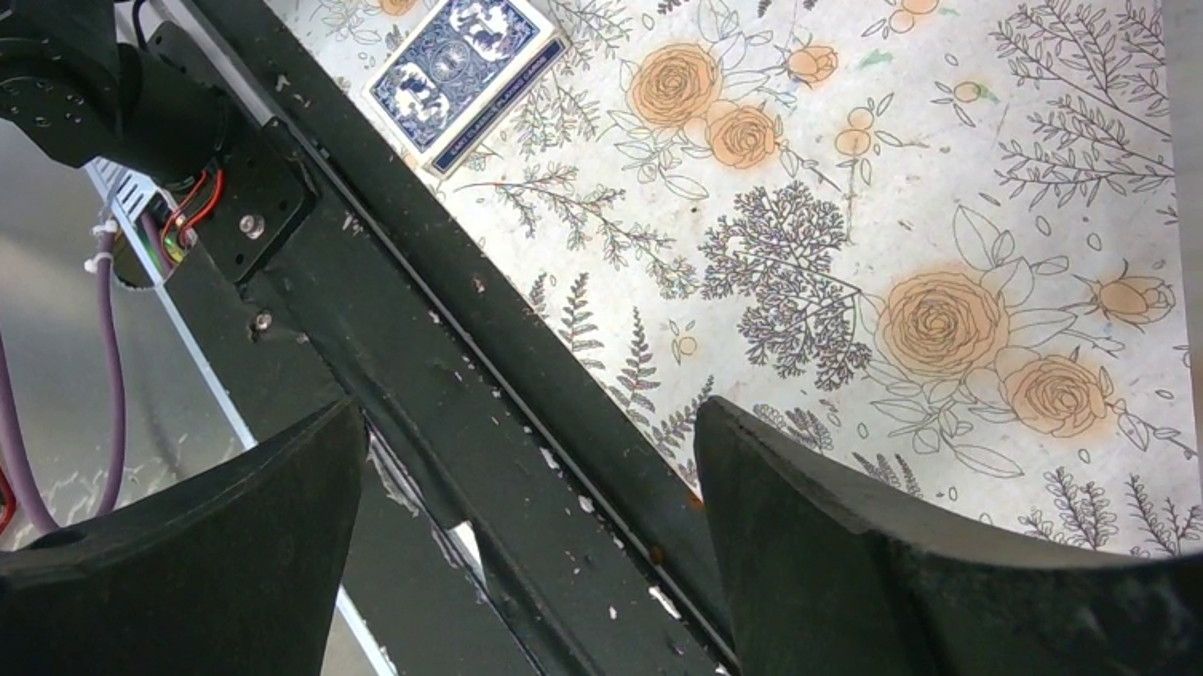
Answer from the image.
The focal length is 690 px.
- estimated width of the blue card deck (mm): 87
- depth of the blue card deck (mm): 328
